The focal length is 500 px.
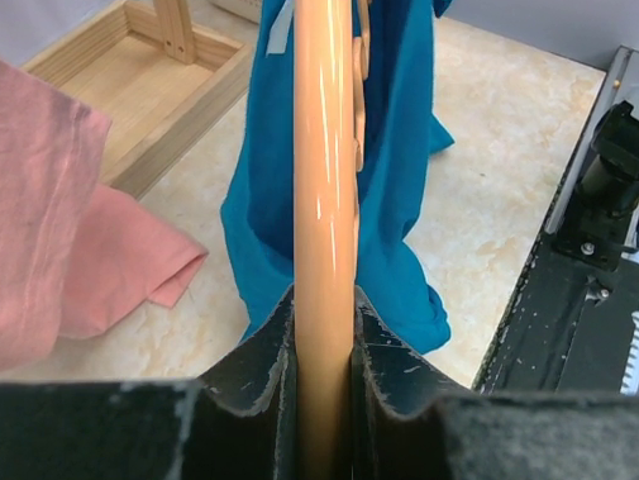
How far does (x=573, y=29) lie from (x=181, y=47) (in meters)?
0.598

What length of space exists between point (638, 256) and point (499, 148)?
0.669 ft

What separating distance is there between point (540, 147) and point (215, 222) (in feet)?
1.384

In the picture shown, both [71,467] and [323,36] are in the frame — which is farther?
[323,36]

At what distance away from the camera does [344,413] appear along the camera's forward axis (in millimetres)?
94

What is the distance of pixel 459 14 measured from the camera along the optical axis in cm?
82.6

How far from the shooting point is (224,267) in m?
0.531

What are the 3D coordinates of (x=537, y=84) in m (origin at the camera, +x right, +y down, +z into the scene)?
(0.312, -0.223, 0.699)

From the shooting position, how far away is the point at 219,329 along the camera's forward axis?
1.619ft

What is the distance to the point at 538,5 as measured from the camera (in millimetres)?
758

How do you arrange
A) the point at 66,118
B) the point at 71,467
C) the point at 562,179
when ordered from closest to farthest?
the point at 71,467 < the point at 66,118 < the point at 562,179

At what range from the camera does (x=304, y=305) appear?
0.306 feet

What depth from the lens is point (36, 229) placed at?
29.5cm

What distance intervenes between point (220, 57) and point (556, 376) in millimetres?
568

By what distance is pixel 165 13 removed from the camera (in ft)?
2.123

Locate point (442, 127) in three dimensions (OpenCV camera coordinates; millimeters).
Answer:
(154, -142, 618)

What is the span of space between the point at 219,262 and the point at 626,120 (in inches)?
16.80

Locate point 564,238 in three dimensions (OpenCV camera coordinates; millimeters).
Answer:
(274, -1, 546)

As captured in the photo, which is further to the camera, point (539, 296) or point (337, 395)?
point (539, 296)

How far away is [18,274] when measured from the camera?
0.290m

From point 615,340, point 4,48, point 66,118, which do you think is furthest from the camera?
point 4,48

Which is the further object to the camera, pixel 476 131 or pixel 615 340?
pixel 476 131

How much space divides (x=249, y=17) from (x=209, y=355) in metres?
0.532
